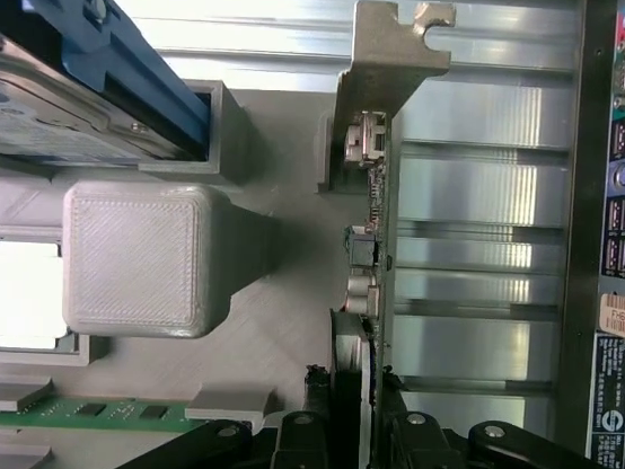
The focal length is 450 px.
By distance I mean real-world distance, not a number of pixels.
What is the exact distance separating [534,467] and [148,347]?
0.19 m

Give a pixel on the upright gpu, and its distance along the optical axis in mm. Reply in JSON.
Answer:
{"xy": [372, 245], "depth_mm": 139}

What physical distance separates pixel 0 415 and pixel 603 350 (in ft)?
0.92

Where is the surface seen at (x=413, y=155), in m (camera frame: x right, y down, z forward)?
(0.051, -0.040, 0.224)

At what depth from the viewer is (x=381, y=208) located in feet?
0.44

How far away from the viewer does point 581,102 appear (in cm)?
20.2

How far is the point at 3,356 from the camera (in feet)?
0.69

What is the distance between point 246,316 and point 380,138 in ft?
0.41

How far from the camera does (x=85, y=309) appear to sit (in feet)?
0.26

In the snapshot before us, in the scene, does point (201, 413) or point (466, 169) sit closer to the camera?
point (201, 413)

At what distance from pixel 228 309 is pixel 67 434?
190mm

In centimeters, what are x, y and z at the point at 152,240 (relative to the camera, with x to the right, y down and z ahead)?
(-2.8, 0.1, 7.9)

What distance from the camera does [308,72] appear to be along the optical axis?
226 mm

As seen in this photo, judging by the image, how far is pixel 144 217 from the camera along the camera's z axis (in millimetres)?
79

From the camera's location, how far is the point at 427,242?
8.79 inches

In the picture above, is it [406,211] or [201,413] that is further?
[406,211]

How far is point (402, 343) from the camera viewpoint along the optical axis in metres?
0.22

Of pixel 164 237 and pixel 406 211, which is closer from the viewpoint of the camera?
pixel 164 237
